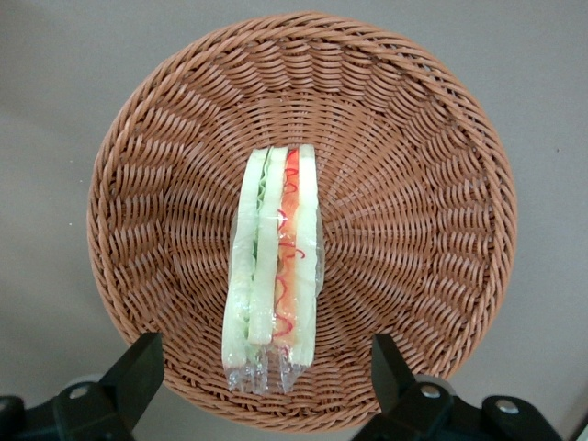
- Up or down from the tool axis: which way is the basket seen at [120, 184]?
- Go up.
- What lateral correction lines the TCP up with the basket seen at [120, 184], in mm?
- Looks like 111 millimeters left.
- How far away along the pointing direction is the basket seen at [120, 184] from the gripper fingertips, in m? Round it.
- 0.10 meters ahead.
